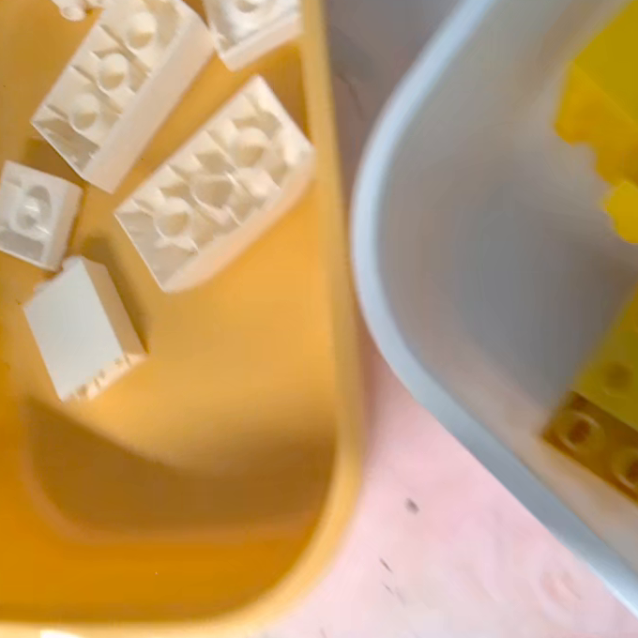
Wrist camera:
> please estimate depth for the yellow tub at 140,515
Approximately 23.7 cm.
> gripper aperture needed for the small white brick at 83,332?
Approximately 3.5 cm.
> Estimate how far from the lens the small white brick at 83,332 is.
Approximately 23.1 cm.
